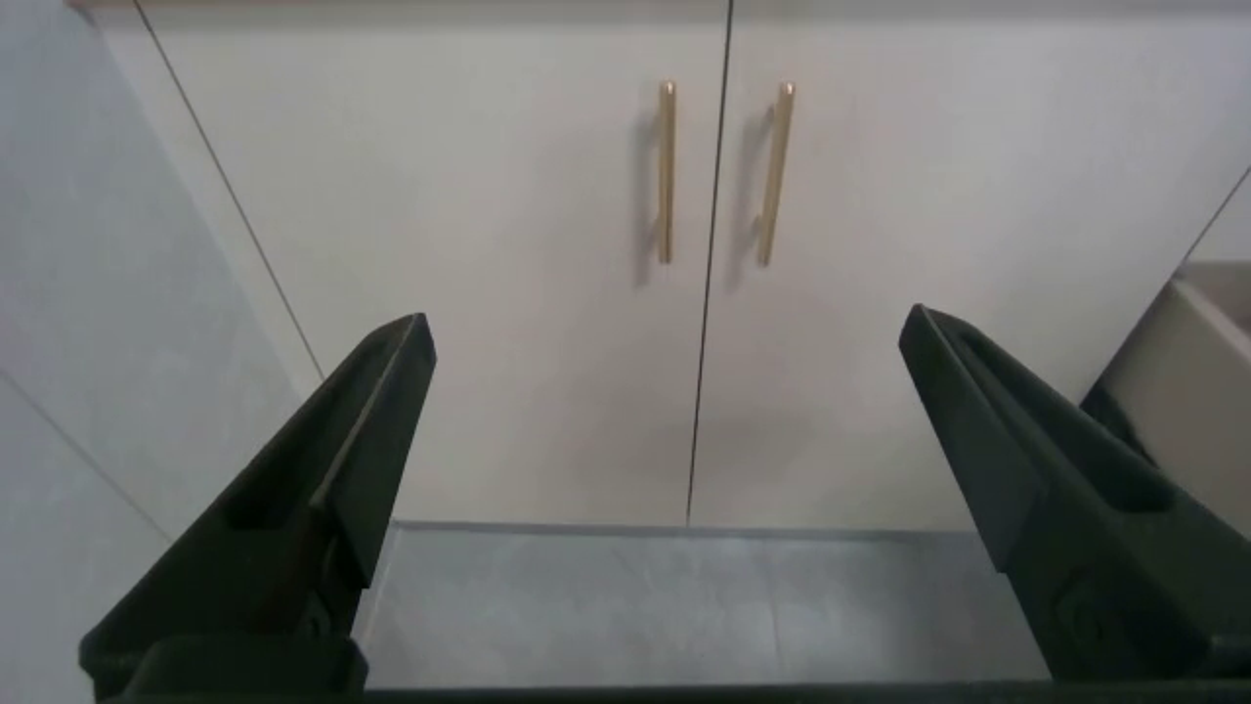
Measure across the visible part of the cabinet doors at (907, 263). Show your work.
Physical span ~ 36.8 cm
Endpoints: (715, 261), (1178, 266)
Span in the image = sqrt((1178 - 715)**2 + (266 - 261)**2) = 463 px
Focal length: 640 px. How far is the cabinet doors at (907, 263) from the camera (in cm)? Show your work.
Distance = focal length * physical span / span in the image = 640 * 36.8 / 463 = 50.9 cm
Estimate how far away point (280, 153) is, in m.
0.441
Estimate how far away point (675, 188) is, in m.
0.452
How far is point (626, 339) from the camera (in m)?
0.553
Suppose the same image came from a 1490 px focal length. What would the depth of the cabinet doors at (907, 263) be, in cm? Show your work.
Distance = focal length * physical span / span in the image = 1490 * 36.8 / 463 = 118.4 cm
